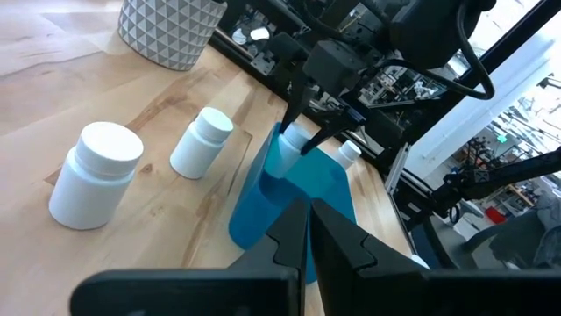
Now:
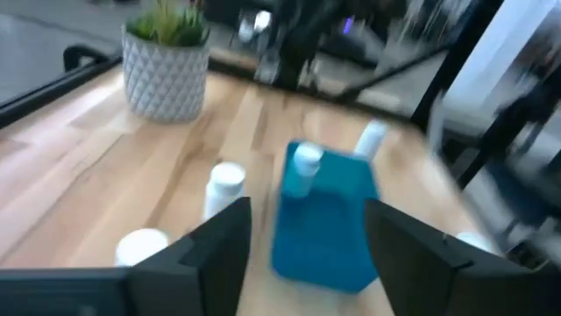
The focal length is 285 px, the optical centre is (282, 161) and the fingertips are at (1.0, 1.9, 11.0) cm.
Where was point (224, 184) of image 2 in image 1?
[212, 126]
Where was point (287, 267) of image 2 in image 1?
[241, 237]
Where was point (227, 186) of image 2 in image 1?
[214, 129]
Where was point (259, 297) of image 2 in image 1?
[208, 254]
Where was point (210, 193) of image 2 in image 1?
[191, 132]
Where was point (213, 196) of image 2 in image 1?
[193, 135]
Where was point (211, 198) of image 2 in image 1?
[190, 138]
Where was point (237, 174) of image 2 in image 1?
[226, 122]
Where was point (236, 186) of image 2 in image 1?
[223, 133]
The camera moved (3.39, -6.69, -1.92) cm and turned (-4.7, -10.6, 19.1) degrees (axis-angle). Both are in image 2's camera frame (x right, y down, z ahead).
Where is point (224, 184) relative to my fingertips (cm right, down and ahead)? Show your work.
Same point in image 1: (212, 126)
Lens distortion: small
Corrected for the turn = (212, 126) rotated by (4.7, 10.6, -19.1) degrees = (254, 120)
Shift in y = 120 - 184 = -64 px
Pixels from centre = 120 - 161 = -41 px
Depth = (focal length * move down - pixels from centre * move ahead) / shift = (285 * (-6.69) - (-41) * (-1.92)) / (-64) = (-1906.65 - 78.72) / (-64) = -1985.37 / (-64) = 31.0 cm
Right of the camera = (x - centre x) * depth / focal length = (224 - 282) * 31.0 / 285 = -6.3 cm
Down from the camera = (y - centre y) * depth / focal length = (184 - 161) * 31.0 / 285 = 2.5 cm
Offset = (right, down, depth) - fingertips = (-6.3, 2.5, 31.0) - (1.0, 1.9, 11.0) = (-7.3, 0.6, 20.0) cm
Between the fingers? no
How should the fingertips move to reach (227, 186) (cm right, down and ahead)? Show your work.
Same point in image 1: (214, 129)
Lens distortion: small
Corrected for the turn = (214, 129) rotated by (4.7, 10.6, -19.1) degrees = (256, 122)
Shift in y = 122 - 186 = -64 px
Pixels from centre = 122 - 161 = -39 px
Depth = (focal length * move down - pixels from centre * move ahead) / shift = (285 * (-6.69) - (-39) * (-1.92)) / (-64) = (-1906.65 - 74.88) / (-64) = -1981.53 / (-64) = 31.0 cm
Right of the camera = (x - centre x) * depth / focal length = (227 - 282) * 31.0 / 285 = -6.0 cm
Down from the camera = (y - centre y) * depth / focal length = (186 - 161) * 31.0 / 285 = 2.7 cm
Offset = (right, down, depth) - fingertips = (-6.0, 2.7, 31.0) - (1.0, 1.9, 11.0) = (-7.0, 0.8, 20.0) cm
Between the fingers? no
